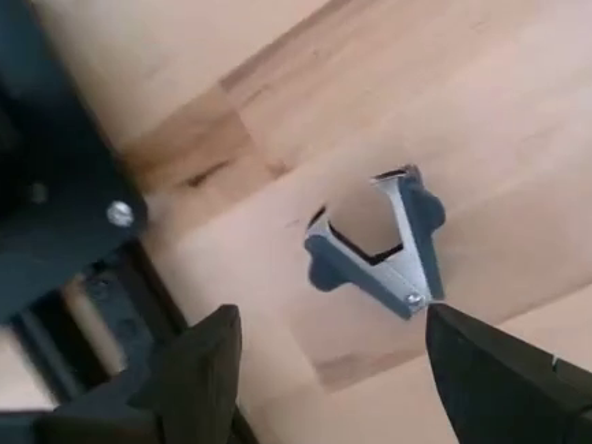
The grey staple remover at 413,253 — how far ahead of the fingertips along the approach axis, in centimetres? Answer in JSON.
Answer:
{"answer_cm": 5.2}
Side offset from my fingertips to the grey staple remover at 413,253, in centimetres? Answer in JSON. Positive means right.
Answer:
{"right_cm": 3.1}
